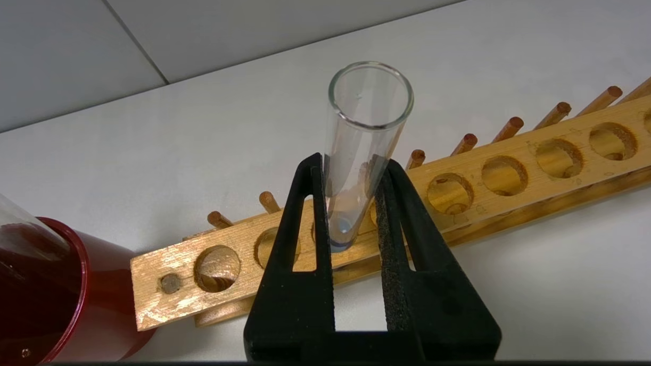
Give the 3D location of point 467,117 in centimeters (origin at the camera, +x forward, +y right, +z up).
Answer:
(27.9, 11.5, 5.4)

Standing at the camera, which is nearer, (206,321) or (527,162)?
(527,162)

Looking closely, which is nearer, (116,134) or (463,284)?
(463,284)

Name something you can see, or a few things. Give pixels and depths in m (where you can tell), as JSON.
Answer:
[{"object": "dark red cup", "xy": [62, 308]}, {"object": "colourless tube", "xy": [3, 211]}, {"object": "wooden rack", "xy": [520, 148], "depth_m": 0.170}]

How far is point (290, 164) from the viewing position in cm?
27.4

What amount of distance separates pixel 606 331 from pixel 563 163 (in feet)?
0.41

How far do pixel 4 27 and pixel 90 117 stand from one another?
8.9 cm

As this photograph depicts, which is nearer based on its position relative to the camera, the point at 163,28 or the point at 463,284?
the point at 463,284

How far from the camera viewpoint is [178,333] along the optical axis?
0.23 m

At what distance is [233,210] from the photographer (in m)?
0.26

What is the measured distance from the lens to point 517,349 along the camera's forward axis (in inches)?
8.56

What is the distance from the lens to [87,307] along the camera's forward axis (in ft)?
0.54

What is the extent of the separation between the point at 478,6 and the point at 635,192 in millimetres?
206

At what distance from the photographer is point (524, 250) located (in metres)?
0.24

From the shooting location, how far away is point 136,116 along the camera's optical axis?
0.30 metres

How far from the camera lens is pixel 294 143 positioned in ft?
0.92

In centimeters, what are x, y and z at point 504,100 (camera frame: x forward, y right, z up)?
(28.3, 14.8, 6.8)

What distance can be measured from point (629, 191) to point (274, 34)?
308 mm
